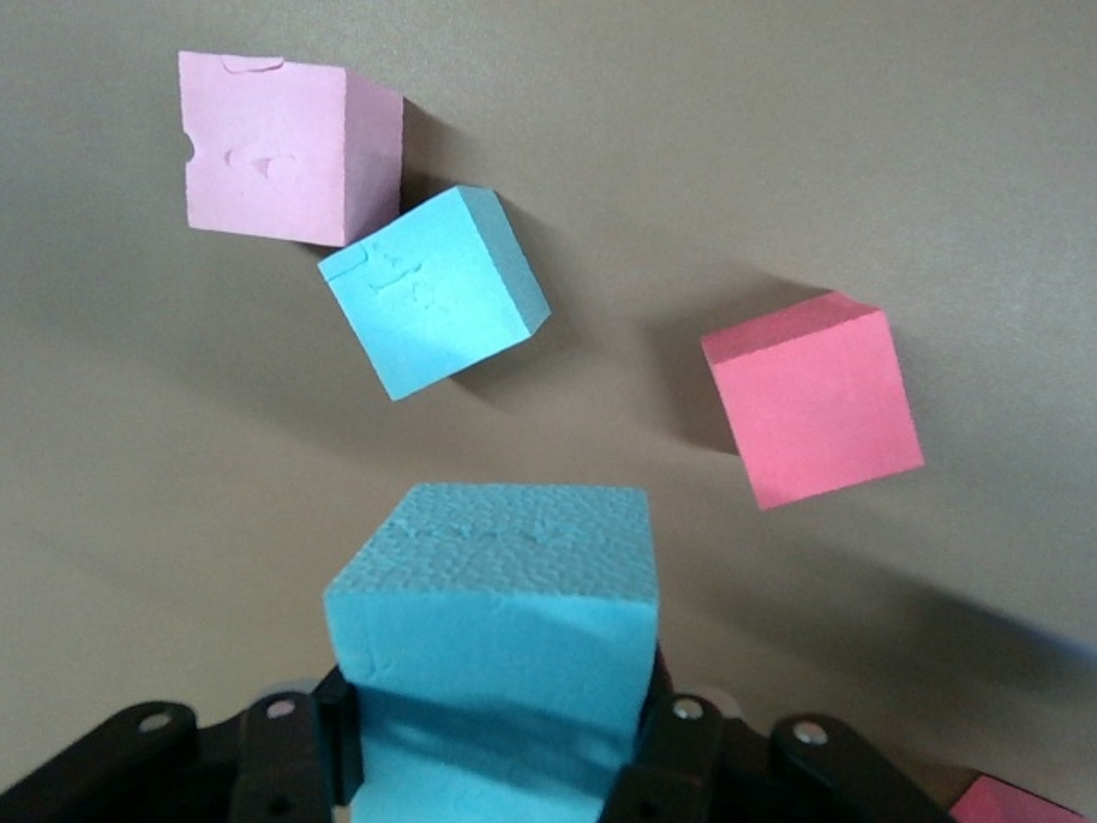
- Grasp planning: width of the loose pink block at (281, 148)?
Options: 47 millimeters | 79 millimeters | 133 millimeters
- 79 millimeters
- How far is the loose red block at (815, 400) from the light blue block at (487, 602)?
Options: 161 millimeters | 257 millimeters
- 161 millimeters
